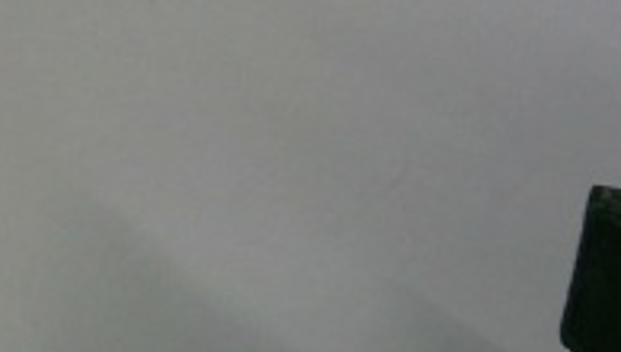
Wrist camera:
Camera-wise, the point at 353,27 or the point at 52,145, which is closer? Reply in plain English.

Of the point at 353,27 and the point at 52,145, nearest the camera position is the point at 52,145.

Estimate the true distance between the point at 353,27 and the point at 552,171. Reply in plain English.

distance from the point at 353,27 to the point at 552,171 is roughly 5.4 cm

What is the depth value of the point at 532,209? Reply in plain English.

The range from the camera to the point at 532,209 is 14.5 cm.

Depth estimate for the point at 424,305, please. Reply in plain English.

Seen from the camera, the point at 424,305 lies at a depth of 13.2 cm.

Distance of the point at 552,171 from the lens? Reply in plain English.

The distance between the lens and the point at 552,171 is 15.0 cm.

